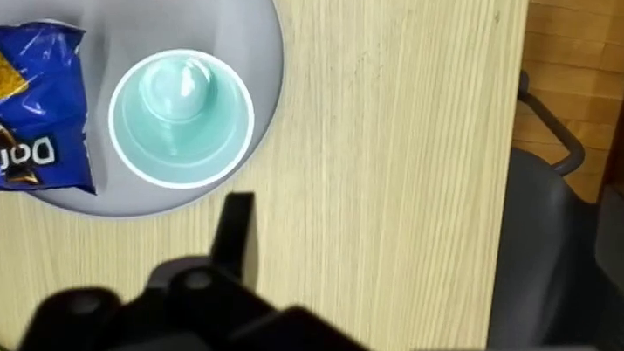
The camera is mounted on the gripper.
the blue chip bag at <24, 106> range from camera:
45.7 cm
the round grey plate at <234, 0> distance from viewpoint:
50.6 cm
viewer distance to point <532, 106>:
120.8 cm
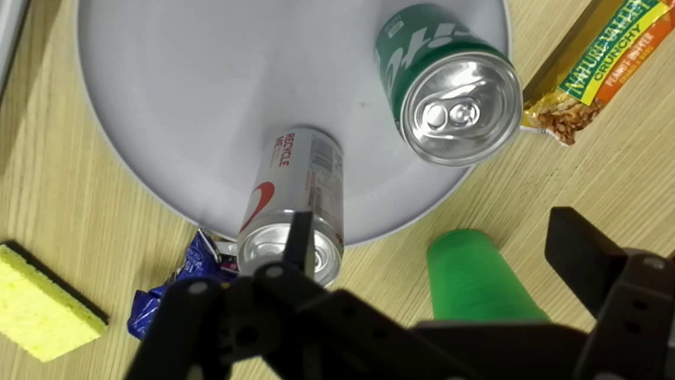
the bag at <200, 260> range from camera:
31.5 cm
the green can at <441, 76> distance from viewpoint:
17.5 cm
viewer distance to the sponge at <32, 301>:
36.3 cm
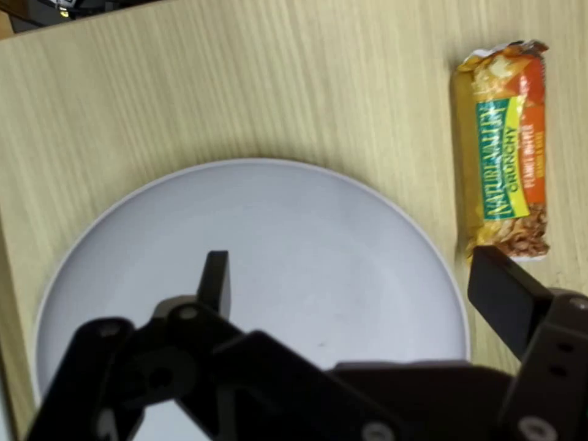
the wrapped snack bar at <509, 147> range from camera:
24.7 cm
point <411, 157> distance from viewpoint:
27.0 cm
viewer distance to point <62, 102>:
23.9 cm
